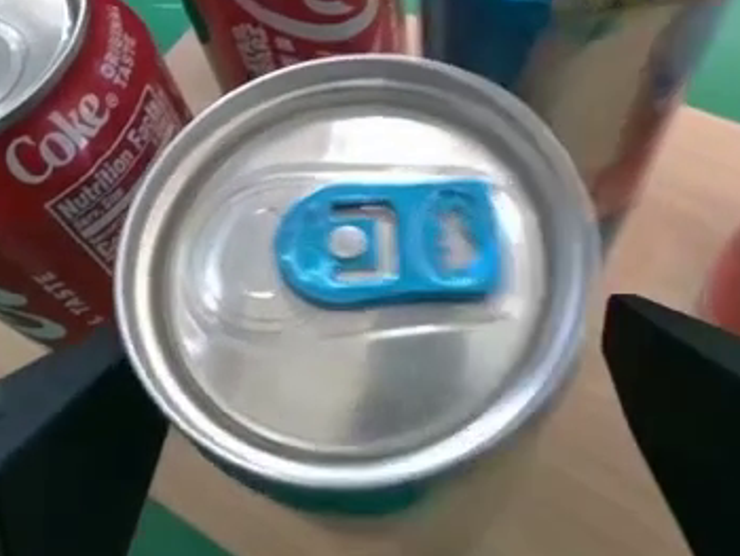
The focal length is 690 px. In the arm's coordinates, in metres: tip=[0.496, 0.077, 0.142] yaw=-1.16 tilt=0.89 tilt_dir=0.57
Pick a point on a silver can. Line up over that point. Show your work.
Silver can: pixel (360, 261)
Going straight down, the gripper lands at: (415, 336)
Gap right in the picture ≈ -0.002 m
Gap up in the picture ≈ -0.002 m
Picture right, in the arm's axes = (cos(yaw), sin(yaw)) = (cos(-1.16), sin(-1.16)) = (0.399, -0.917)
Picture up, in the arm's axes = (-sin(yaw), cos(yaw)) = (0.917, 0.399)
Move = gap right × picture right + gap up × picture up = -0.002 × (0.399, -0.917) + (-0.002) × (0.917, 0.399) = (-0.003, 0.001) m
Goal = tip + move = (0.496, 0.077) + (-0.003, 0.001) = (0.493, 0.078) m
Length of the move = √((-0.003)² + 0.001²) = 0.003 m
Lined up before moving (within 0.02 m)? 0.003 < 0.02, so yes
